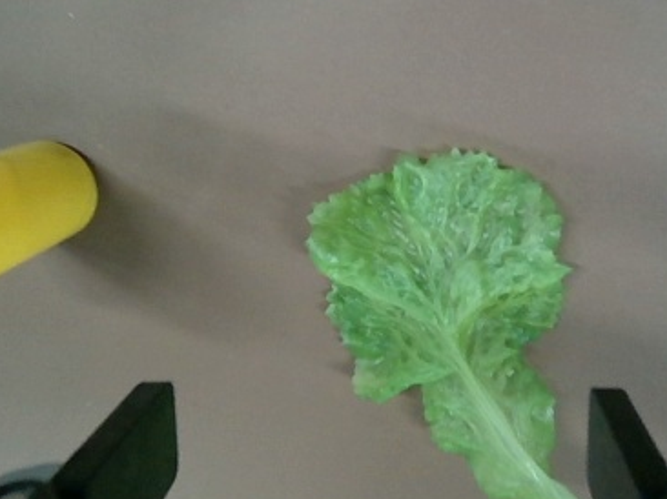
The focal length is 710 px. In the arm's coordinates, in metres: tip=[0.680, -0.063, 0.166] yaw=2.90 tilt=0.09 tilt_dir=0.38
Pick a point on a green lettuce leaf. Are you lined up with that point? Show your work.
Green lettuce leaf: pixel (436, 248)
Where the gripper would land: (432, 225)
Error right in the picture ≈ 0.002 m
Error up in the picture ≈ -0.010 m
Picture right, in the arm's axes = (cos(yaw), sin(yaw)) = (cos(2.90), sin(2.90)) = (-0.971, 0.239)
Picture up, in the arm's axes = (-sin(yaw), cos(yaw)) = (-0.239, -0.971)
Move = error right × picture right + error up × picture up = 0.002 × (-0.971, 0.239) + (-0.010) × (-0.239, -0.971) = (0.000, 0.010) m
New position = tip + move = (0.680, -0.063) + (0.000, 0.010) = (0.680, -0.053) m
Distance to move = √(0.000² + 0.010²) = 0.010 m
Lined up (within 0.02 m)? 0.010 < 0.02, so yes
